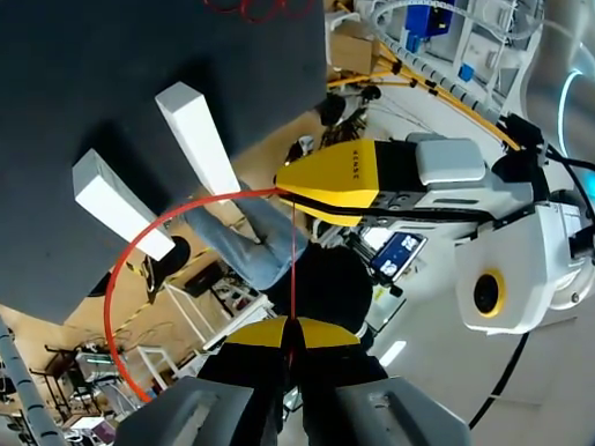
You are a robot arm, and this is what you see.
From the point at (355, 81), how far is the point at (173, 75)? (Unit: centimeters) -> Looks like 189.0 centimeters.
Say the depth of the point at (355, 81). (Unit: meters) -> The camera is 1.822 meters from the point at (355, 81).
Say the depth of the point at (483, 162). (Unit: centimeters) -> Its depth is about 8.1 centimeters.
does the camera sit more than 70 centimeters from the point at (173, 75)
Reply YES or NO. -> NO
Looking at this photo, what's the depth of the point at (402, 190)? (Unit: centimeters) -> About 9.5 centimeters from the camera.
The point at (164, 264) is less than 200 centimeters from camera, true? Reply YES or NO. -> YES
